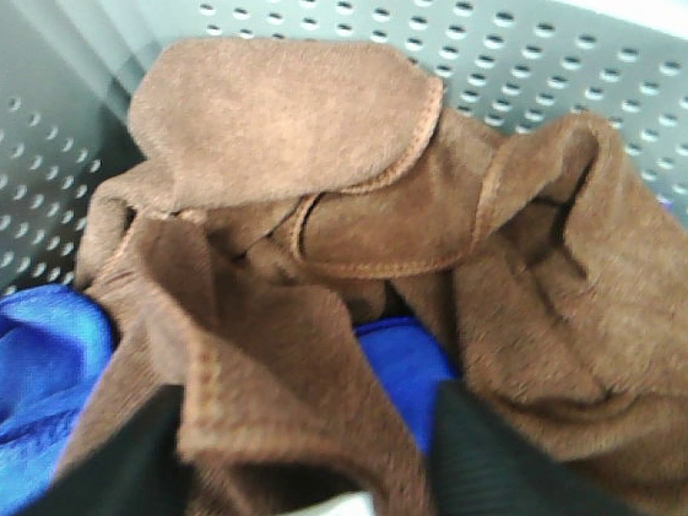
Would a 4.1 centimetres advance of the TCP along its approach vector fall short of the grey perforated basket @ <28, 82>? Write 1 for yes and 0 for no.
1

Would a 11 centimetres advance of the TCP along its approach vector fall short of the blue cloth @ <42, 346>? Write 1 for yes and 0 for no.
0

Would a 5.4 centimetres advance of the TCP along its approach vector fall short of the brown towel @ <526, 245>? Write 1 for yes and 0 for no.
1

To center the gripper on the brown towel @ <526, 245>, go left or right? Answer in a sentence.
The lateral correction needed for the brown towel @ <526, 245> is to the right.

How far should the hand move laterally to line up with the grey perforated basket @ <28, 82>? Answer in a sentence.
I need to move sideways to line up with the grey perforated basket @ <28, 82>, and the move is 7.6 centimetres left.

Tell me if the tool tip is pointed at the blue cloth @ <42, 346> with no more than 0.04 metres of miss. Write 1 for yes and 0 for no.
0

